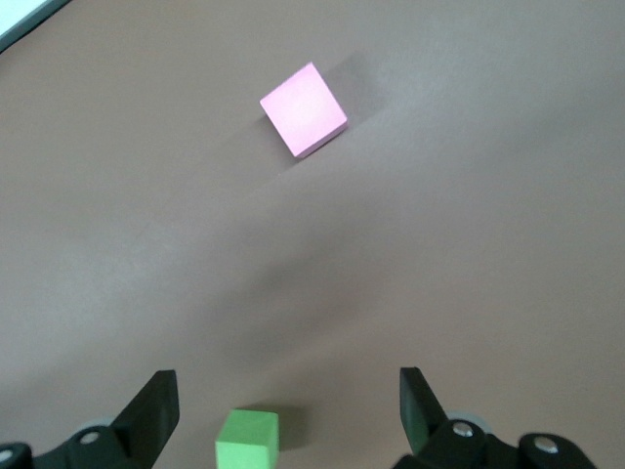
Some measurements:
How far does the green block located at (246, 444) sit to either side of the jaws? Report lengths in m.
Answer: 0.064 m left
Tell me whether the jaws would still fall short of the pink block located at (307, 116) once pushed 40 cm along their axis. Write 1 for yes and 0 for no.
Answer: 0
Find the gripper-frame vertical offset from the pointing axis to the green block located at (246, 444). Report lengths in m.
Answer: 0.204 m down
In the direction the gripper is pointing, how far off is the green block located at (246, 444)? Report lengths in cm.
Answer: ~23.8 cm
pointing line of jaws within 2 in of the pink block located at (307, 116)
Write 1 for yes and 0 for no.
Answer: 0
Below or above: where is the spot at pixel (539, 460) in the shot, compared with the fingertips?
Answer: below
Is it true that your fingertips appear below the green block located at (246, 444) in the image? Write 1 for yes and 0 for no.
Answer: 0
